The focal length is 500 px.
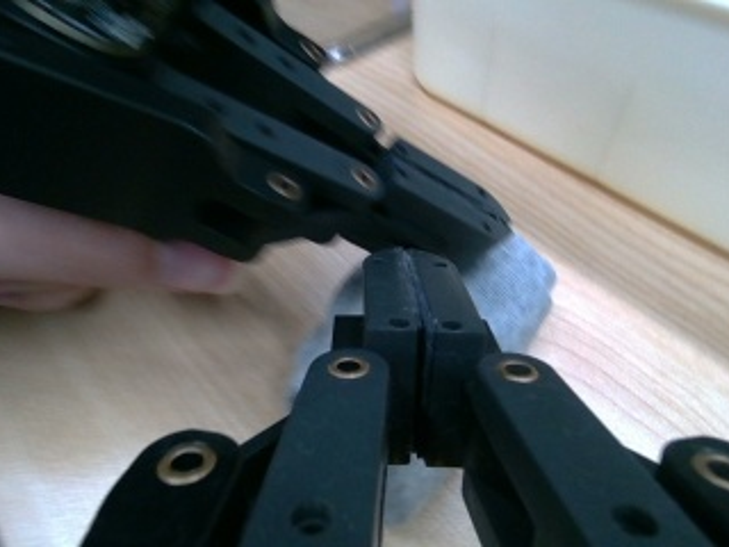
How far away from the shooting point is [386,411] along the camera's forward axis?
6.6 centimetres

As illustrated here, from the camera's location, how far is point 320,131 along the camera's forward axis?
4.39 inches

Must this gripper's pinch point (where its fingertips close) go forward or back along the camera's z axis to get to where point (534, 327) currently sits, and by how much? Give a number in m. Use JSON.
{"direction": "forward", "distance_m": 0.025}

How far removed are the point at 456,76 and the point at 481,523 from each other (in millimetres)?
190

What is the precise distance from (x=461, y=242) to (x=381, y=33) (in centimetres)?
20.0

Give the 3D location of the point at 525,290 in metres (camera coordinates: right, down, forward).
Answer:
(0.042, 0.004, 0.130)

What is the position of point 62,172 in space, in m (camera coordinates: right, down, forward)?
(-0.043, -0.015, 0.071)

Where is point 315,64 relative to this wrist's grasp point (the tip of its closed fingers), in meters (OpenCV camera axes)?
(-0.020, -0.055, 0.004)

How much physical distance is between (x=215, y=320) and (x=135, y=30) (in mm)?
103

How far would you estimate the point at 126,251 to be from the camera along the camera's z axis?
90mm

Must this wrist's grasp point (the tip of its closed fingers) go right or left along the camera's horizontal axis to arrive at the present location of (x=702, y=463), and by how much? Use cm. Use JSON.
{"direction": "right", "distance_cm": 3.2}

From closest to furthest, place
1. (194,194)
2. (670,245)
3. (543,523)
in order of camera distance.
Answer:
(543,523)
(194,194)
(670,245)

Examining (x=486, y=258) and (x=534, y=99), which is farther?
(x=534, y=99)

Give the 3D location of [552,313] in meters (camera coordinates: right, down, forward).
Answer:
(0.062, 0.013, 0.162)

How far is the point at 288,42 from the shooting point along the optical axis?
0.364 ft

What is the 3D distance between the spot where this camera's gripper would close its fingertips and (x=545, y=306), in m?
0.050

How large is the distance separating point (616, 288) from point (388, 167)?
10.6cm

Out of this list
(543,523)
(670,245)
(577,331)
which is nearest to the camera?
(543,523)

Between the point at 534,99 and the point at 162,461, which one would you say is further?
the point at 534,99

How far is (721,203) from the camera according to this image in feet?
0.531

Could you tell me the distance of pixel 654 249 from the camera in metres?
0.178

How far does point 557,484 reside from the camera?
0.178 ft

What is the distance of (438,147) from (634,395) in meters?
0.125

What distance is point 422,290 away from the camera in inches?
3.70

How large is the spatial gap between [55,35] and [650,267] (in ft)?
0.592

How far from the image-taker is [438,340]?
3.13 inches

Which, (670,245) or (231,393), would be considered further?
(670,245)
